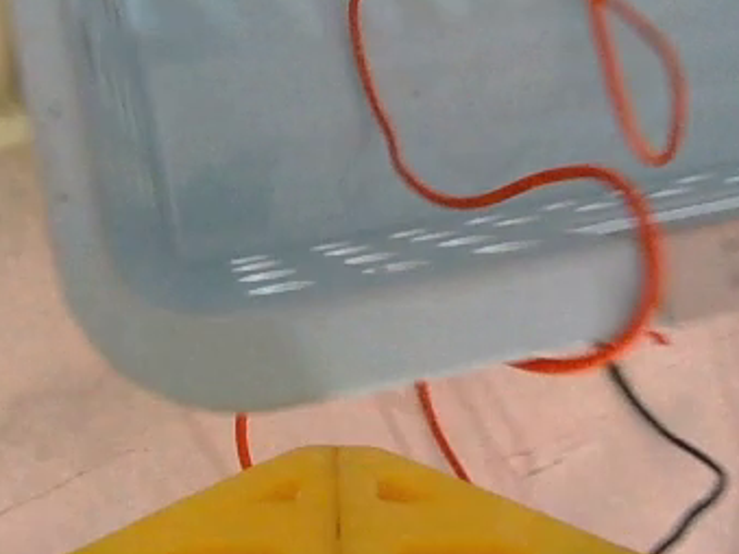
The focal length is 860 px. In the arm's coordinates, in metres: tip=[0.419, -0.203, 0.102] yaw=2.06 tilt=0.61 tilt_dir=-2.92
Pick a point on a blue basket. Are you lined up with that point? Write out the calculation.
Blue basket: at (86, 193)
Going straight down, the gripper lands at: (264, 399)
Offset right in the picture ≈ -0.027 m
Offset up in the picture ≈ 0.032 m
Picture right, in the arm's axes = (cos(yaw), sin(yaw)) = (cos(2.06), sin(2.06)) = (-0.470, 0.883)
Picture up, in the arm's axes = (-sin(yaw), cos(yaw)) = (-0.883, -0.470)
Move = offset right × picture right + offset up × picture up = -0.027 × (-0.470, 0.883) + 0.032 × (-0.883, -0.470) = (-0.016, -0.039) m
Goal = tip + move = (0.419, -0.203) + (-0.016, -0.039) = (0.403, -0.242) m
Length of the move = √((-0.016)² + (-0.039)²) = 0.042 m
Lined up (within 0.02 m)? 0.042 ≥ 0.02, so no
